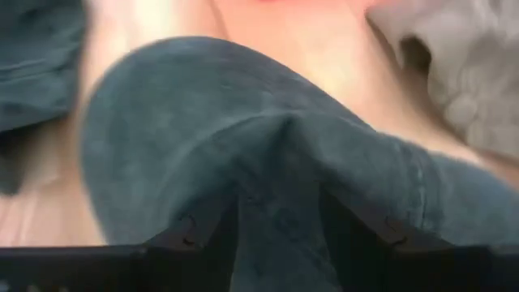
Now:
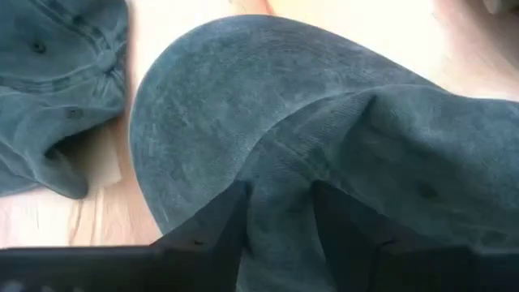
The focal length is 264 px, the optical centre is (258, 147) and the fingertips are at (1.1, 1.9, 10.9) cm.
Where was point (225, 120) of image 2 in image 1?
[167, 129]
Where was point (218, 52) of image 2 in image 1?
[169, 67]
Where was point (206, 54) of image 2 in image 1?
[158, 68]
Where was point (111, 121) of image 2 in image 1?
[56, 121]
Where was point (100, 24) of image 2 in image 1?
[56, 21]
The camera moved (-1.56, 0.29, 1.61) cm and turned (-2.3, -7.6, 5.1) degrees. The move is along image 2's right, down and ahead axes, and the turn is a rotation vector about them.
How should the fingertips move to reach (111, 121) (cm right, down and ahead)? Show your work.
In image 1: (56, 121)
Lens distortion: small
Without the rotation = (56, 121) rotated by (2.3, 7.6, -5.1) degrees = (104, 128)
Parallax in x = 104 - 111 = -7 px, too small to triangulate
Depth by eye ≈ 18.9 cm
Right of the camera = (x - centre x) · depth / focal length = (111 - 258) · 18.9 / 264 = -10.5 cm
Down from the camera = (y - centre y) · depth / focal length = (121 - 147) · 18.9 / 264 = -1.9 cm
Offset = (right, down, depth) - fingertips = (-10.5, -1.9, 18.9) - (1.1, 1.9, 10.9) = (-11.6, -3.8, 8.0) cm
Between the fingers? no
